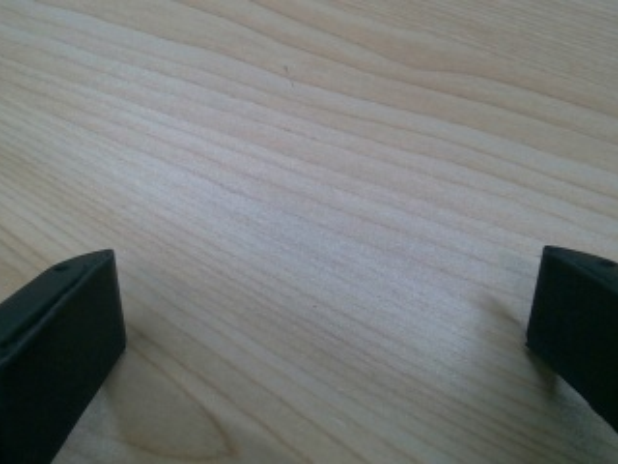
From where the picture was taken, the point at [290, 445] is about 0.106m away.
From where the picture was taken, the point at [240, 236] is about 0.130m away.
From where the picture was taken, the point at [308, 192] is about 0.137m away.
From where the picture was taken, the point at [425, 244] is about 0.131m away.
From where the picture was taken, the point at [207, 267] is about 0.125m away.
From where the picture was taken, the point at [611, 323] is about 0.073m away.
